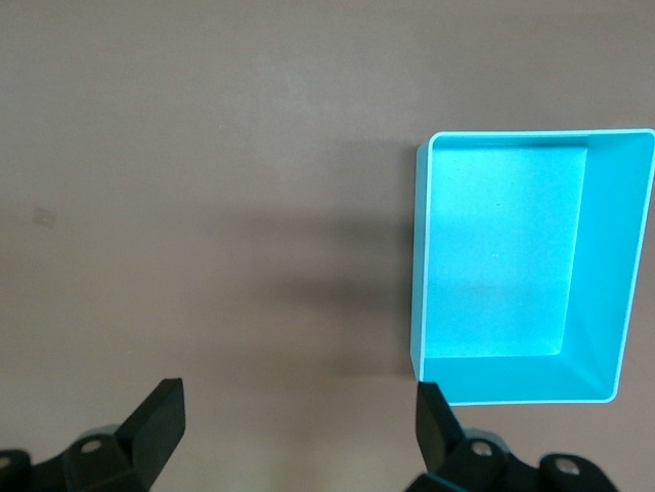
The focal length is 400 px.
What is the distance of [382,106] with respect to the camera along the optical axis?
496 millimetres

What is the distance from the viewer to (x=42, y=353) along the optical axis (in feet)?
1.856

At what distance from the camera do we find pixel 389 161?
51.1cm

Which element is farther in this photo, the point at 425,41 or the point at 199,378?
the point at 199,378

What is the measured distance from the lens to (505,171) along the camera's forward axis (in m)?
0.513

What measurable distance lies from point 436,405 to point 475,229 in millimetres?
440

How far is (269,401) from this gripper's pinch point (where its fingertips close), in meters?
0.461

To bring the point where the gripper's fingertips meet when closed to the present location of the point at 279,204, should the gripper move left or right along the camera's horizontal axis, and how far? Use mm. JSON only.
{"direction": "left", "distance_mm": 55}

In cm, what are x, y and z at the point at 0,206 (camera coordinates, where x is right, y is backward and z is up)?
(-43.6, -51.9, 5.4)

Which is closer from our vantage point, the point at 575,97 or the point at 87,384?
the point at 575,97

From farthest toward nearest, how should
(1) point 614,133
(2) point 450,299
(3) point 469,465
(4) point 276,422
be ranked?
(4) point 276,422 → (2) point 450,299 → (1) point 614,133 → (3) point 469,465

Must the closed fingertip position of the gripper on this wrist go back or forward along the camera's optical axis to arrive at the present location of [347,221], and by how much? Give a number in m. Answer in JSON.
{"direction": "forward", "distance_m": 0.364}

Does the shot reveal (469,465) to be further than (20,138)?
No

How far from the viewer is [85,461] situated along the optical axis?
0.100 metres

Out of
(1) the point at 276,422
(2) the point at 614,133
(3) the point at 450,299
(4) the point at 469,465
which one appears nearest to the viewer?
(4) the point at 469,465

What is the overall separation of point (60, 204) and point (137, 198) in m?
0.103

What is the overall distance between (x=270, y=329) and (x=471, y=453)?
47.7 centimetres

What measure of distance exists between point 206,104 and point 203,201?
12.2cm

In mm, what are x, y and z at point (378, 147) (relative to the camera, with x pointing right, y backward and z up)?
(62, -507, 128)

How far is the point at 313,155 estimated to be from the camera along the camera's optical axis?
1.668 ft

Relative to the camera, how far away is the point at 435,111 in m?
0.497

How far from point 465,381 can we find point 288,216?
1.041 ft

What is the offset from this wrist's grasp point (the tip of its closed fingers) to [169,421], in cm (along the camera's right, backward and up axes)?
(-4.5, 2.8, -0.1)

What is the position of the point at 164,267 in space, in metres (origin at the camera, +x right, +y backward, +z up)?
(-0.226, -0.539, -0.026)

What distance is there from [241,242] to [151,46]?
263mm

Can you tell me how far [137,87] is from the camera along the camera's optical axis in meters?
0.489

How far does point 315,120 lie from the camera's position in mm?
499
